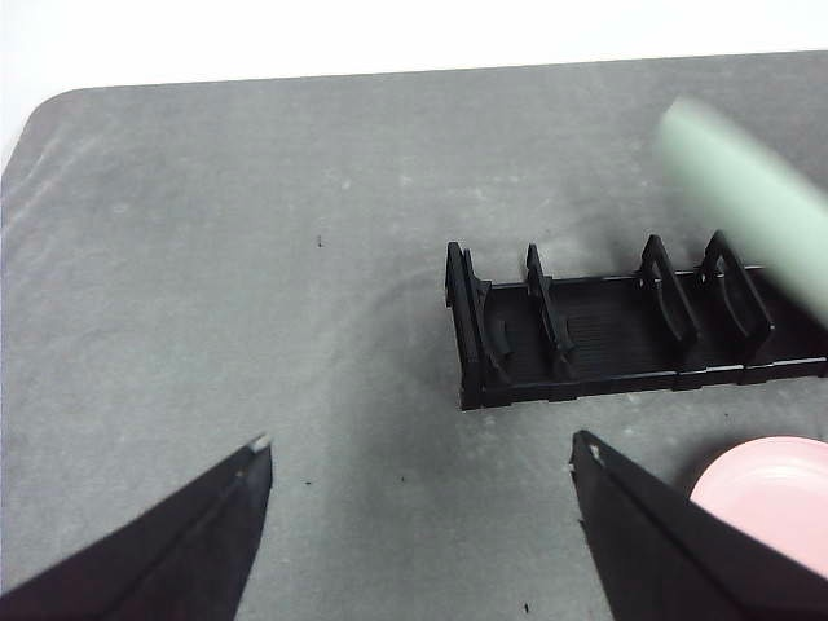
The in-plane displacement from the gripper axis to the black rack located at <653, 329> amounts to 20.3 cm to the right and 12.7 cm down.
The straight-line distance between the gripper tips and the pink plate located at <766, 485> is 42.5 cm.
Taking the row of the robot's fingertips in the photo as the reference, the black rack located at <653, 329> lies above it.
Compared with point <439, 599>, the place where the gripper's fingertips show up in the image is higher.
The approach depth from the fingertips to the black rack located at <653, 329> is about 37.9 cm.
